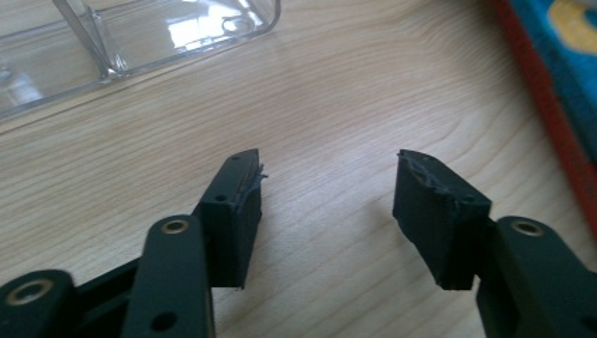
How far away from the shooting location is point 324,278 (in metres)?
0.101

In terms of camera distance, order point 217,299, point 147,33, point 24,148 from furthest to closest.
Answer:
point 147,33 → point 24,148 → point 217,299

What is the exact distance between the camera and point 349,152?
0.122m

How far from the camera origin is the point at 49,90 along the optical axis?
5.14 inches

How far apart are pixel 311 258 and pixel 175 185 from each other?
57 mm

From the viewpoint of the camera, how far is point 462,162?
0.399 ft

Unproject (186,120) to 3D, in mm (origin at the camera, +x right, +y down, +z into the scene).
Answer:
(-46, -20, 126)

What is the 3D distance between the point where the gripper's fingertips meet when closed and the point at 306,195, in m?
0.010

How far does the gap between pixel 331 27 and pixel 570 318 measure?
0.475 feet

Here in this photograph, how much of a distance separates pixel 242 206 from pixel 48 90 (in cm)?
11.9

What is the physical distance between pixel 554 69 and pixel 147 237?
148 mm

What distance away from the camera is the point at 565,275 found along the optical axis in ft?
0.175

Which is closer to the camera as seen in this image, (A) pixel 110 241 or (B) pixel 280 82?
(A) pixel 110 241

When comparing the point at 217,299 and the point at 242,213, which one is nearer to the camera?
the point at 242,213

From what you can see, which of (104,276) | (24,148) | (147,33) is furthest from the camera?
(147,33)

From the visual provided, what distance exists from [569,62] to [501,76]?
0.034 m

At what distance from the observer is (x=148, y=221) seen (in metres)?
0.107

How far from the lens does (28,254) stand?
101 millimetres

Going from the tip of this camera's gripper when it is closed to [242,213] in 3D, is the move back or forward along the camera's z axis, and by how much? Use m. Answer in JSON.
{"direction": "back", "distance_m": 0.038}

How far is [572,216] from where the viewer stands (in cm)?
11.3

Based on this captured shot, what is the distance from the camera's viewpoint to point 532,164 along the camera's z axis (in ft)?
0.401

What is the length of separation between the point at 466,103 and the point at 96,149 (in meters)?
0.156

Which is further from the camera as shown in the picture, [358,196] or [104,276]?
[358,196]

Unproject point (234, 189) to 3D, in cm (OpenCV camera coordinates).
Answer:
(-1.6, 0.5, 7.5)

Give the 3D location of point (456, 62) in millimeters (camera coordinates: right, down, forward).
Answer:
(76, -51, 146)

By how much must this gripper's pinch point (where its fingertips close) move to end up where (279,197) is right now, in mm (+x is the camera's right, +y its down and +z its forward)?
(-17, 9, 1)

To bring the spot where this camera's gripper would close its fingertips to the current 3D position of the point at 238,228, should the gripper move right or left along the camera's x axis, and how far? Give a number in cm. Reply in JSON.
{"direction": "left", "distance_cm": 2.4}
